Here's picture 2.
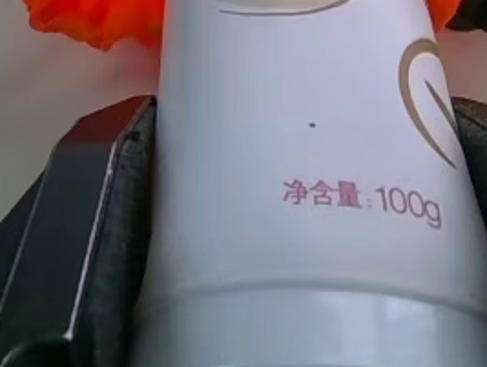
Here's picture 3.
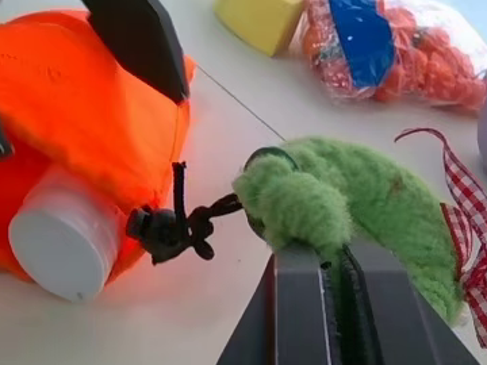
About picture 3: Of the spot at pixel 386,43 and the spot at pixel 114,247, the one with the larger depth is the spot at pixel 386,43.
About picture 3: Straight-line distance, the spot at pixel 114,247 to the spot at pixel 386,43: 13 inches.
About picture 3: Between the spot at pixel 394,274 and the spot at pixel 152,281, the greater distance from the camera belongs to the spot at pixel 152,281.
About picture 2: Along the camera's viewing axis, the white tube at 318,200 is 3 inches out.
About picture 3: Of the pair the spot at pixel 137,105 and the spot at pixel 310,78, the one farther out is the spot at pixel 310,78.
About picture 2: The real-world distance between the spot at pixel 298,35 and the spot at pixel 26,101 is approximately 4 inches.
